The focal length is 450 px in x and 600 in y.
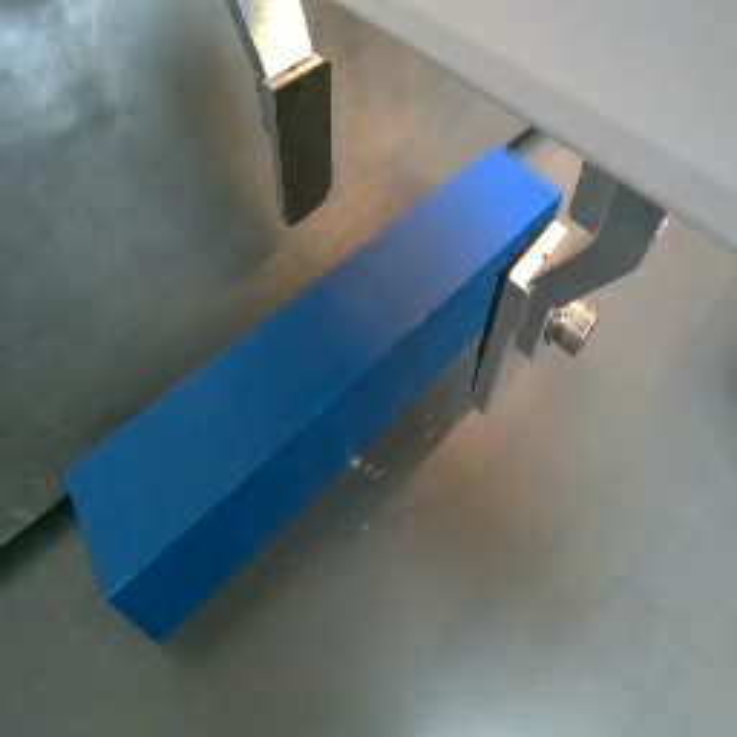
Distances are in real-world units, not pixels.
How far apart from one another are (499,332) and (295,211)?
90 mm

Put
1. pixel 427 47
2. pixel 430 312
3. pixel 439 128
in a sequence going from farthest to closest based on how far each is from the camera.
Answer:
pixel 439 128, pixel 430 312, pixel 427 47

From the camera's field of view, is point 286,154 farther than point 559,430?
No

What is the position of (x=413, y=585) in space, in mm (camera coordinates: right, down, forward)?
(18, 55, 154)

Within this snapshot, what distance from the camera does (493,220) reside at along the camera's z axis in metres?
0.18

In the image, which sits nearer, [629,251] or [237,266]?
[629,251]

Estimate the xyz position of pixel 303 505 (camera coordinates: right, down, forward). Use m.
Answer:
(-0.021, 0.037, 0.168)

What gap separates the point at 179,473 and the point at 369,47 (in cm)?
17.1

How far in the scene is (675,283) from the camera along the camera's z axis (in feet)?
0.71

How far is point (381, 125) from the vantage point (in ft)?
0.72

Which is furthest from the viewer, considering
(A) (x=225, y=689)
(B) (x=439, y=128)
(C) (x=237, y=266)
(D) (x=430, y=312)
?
(B) (x=439, y=128)

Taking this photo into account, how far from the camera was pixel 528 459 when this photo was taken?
0.575 feet

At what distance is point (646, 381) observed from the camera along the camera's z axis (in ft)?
0.63

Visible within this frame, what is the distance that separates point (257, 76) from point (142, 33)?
2.31 inches

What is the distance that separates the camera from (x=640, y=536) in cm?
16.0

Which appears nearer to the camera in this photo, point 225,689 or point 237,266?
point 225,689

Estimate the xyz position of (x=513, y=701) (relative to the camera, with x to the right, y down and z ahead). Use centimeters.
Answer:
(4.7, 7.6, 13.7)

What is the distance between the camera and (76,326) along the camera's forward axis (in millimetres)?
162

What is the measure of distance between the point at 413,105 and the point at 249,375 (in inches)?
5.60

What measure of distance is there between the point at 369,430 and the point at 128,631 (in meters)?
0.10

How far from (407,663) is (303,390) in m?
0.07

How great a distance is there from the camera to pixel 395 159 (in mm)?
222

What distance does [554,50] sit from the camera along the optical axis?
60 mm
